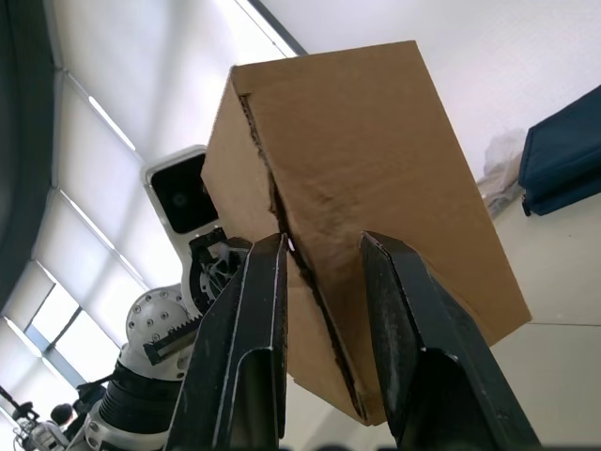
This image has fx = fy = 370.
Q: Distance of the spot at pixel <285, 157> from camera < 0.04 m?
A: No
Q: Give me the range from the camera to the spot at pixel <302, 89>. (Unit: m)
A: About 0.105 m
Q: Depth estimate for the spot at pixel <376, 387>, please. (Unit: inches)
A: About 3.7 in
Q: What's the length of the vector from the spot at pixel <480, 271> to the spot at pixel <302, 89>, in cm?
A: About 7.7 cm
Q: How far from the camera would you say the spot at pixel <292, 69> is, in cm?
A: About 10.5 cm
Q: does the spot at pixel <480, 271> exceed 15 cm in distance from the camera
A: No
